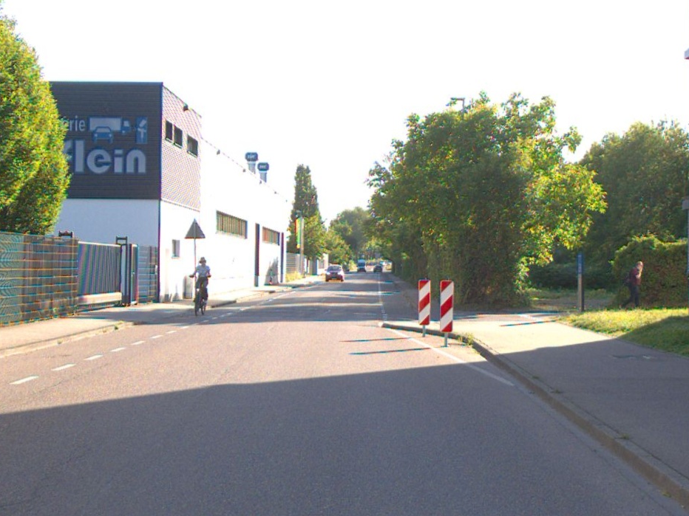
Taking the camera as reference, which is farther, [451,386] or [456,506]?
[451,386]

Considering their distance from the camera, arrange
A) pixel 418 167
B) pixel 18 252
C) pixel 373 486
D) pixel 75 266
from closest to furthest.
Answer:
pixel 373 486 → pixel 18 252 → pixel 75 266 → pixel 418 167

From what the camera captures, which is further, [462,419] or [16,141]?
[16,141]

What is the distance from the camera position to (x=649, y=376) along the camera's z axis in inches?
650

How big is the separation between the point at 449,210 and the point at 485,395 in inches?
1305

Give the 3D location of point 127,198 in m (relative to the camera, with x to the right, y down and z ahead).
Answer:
(-8.47, -2.20, 46.61)

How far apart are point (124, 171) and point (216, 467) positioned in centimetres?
3839

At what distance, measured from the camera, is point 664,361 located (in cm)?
1908

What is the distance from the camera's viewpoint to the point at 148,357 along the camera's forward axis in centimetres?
2044

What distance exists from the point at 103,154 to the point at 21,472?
3865 cm

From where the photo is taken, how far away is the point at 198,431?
1113cm

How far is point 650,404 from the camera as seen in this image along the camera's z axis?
42.9ft

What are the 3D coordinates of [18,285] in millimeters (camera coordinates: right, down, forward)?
(-7695, 620, 28161)

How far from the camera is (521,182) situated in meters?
46.1

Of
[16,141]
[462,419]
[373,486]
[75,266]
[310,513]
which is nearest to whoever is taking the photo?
[310,513]

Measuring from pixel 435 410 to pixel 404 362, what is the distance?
6745 mm

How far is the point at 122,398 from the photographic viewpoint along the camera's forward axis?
1395 centimetres

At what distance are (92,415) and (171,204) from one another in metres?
37.3

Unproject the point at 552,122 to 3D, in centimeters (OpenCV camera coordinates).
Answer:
(873, -540, 4999)

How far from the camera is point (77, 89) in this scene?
46.5 m

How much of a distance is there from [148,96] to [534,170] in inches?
604

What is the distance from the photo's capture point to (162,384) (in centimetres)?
1547
